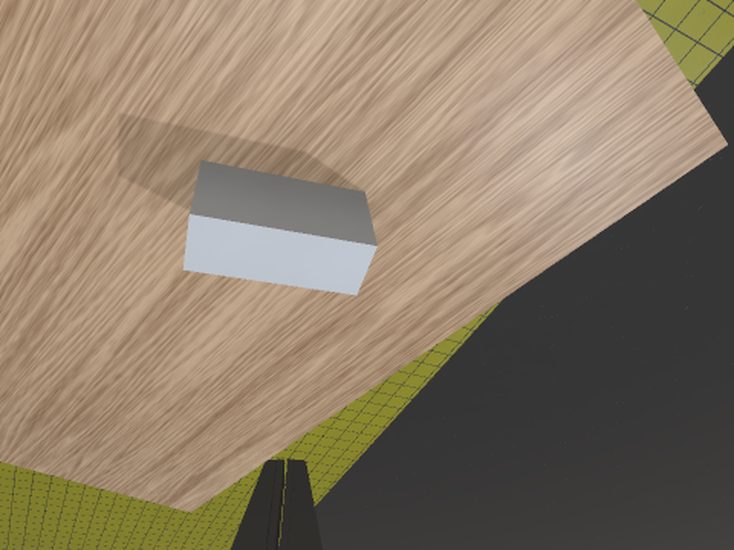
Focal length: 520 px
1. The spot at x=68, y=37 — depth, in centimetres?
19.2
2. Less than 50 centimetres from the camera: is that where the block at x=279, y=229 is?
yes
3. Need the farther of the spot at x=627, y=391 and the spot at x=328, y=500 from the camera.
spot at x=328, y=500
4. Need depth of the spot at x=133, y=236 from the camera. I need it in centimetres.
25.8
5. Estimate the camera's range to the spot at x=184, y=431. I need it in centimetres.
38.1
